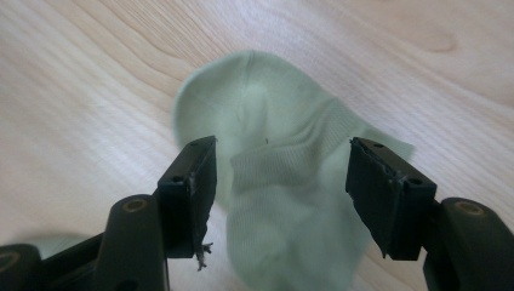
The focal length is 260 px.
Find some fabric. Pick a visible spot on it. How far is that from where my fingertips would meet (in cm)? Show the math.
Where the fingertips would meet: pixel (277, 160), depth: about 11.2 cm
Fabric: pixel (249, 101), depth: about 11.8 cm
Ahead = object depth - fingertip depth = 11.8 - 11.2 = 0.6 cm
Right of the fingertips: about -1.2 cm
Down from the fingertips: about -2.6 cm
Distance = sqrt(ahead^2 + right^2 + down^2) = sqrt(0.6^2 + (-1.2)^2 + (-2.6)^2) = 2.9 cm
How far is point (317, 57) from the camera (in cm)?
13.3
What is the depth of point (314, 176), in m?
0.109
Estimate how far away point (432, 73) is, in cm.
13.2
